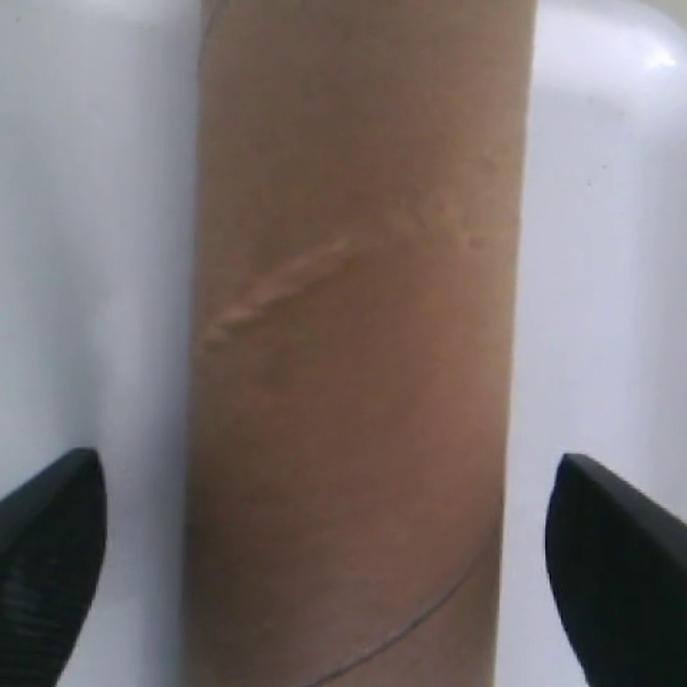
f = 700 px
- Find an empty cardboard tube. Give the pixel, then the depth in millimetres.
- <355, 286>, 90 mm
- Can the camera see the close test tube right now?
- no
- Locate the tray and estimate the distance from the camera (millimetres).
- <27, 215>, 119 mm
